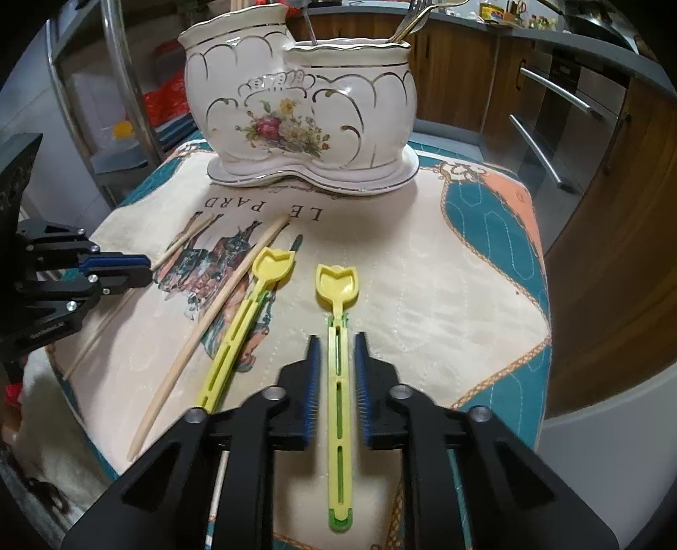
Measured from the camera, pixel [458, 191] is 19.9 cm away.
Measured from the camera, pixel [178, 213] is 20.2 cm away.
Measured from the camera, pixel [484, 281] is 14.7 cm away.
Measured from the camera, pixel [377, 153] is 15.3 cm away.
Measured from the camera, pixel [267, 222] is 18.7 cm away.
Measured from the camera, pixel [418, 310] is 13.9 cm away.
